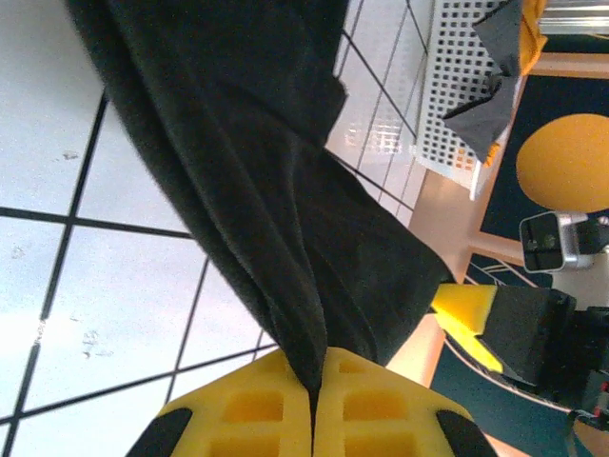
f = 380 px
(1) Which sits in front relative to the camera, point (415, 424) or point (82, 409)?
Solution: Point (415, 424)
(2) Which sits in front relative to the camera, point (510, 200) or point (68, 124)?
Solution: Point (68, 124)
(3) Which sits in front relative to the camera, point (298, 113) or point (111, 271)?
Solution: Point (111, 271)
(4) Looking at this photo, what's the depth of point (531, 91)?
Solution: About 69.6 centimetres
